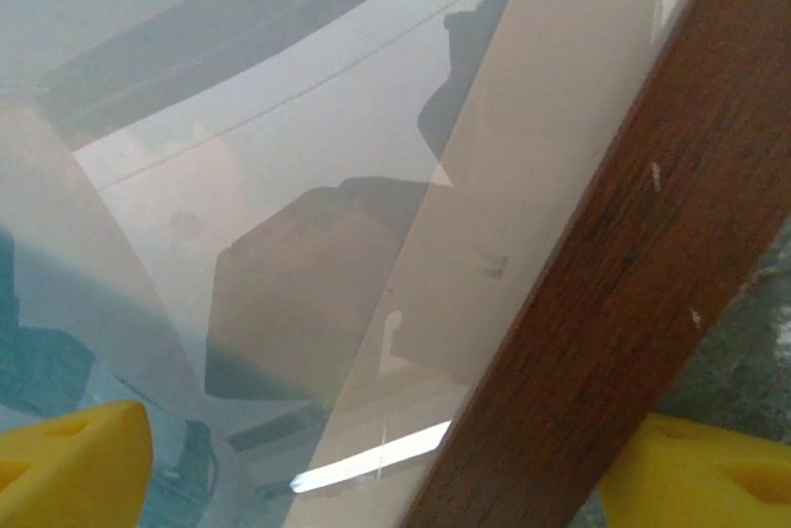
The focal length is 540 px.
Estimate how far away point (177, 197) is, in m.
0.102
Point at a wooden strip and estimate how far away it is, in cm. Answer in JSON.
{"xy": [699, 181], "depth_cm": 7.0}
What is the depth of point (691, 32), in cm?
6.7
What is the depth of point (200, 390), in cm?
11.3
